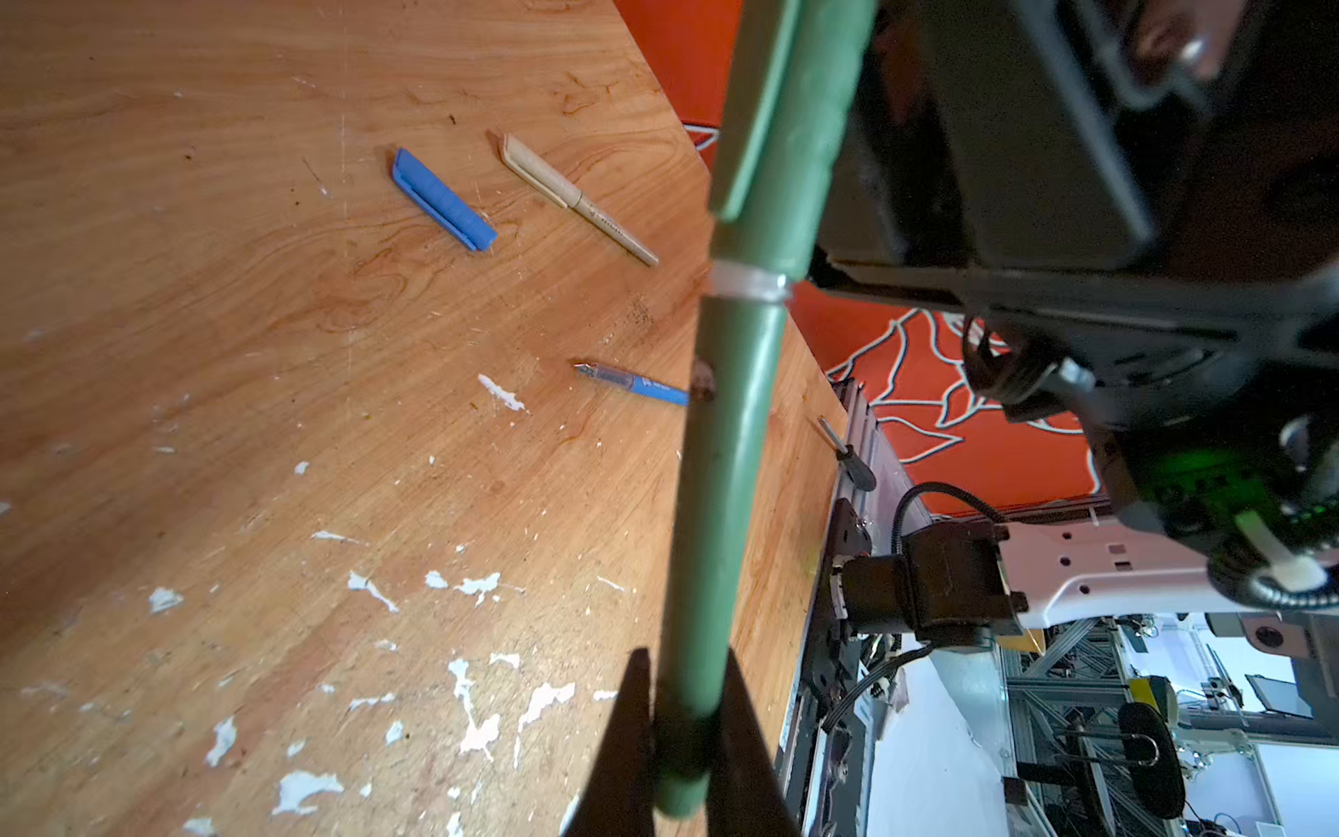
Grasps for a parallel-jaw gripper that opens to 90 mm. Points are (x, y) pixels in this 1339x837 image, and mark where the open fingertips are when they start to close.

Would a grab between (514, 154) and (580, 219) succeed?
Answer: No

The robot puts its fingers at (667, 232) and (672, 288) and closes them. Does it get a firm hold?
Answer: No

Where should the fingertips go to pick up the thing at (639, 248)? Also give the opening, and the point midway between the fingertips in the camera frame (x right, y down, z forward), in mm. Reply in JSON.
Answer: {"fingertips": [[562, 232], [574, 174]], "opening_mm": 55, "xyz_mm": [-79, -132, 331]}

